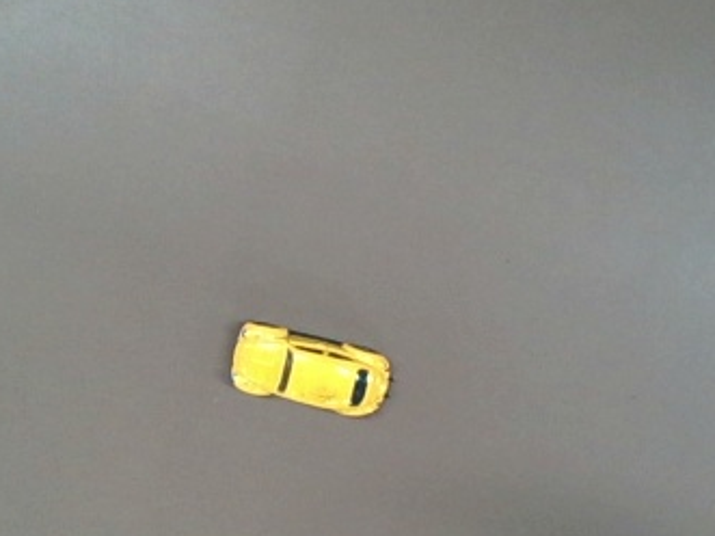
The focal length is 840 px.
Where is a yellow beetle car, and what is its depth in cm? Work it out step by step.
Position in the image: (318, 372)
Endpoints: (233, 353), (387, 387)
Size in the image = sqrt((387 - 233)^2 + (387 - 353)^2) = 158 px
Real size: about 10.6 cm
Distance = focal length * real size / size in the image = 840 * 10.6 / 158 = 56.4 cm
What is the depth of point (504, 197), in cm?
55.9
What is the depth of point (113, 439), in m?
0.597
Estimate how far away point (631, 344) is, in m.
0.570
